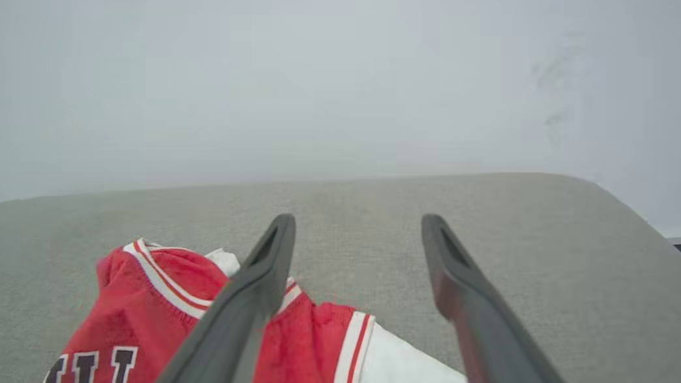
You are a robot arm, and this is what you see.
Operator: What's the camera's distance to the garment at (x=302, y=346)?
A: 0.231 m B: 0.395 m
Robot: A
Operator: Compute the depth of the surface at (x=78, y=227) in camera coordinates.
A: 0.137 m B: 0.433 m C: 0.077 m D: 0.243 m
Robot: B
Operator: Please identify which of the surface at (x=155, y=10) and the surface at (x=661, y=308) is nearest the camera.
A: the surface at (x=661, y=308) B: the surface at (x=155, y=10)
Robot: A
Operator: Depth to the surface at (x=93, y=126), please.
A: 0.679 m B: 1.245 m C: 4.185 m D: 2.283 m
Robot: A
Operator: From the camera's point of view, how much farther is the surface at (x=200, y=72) than the surface at (x=278, y=329)?
A: 0.364 m B: 0.168 m
Robot: A
Operator: please estimate depth for the surface at (x=327, y=316)
A: 0.371 m B: 0.255 m C: 0.175 m
Robot: B
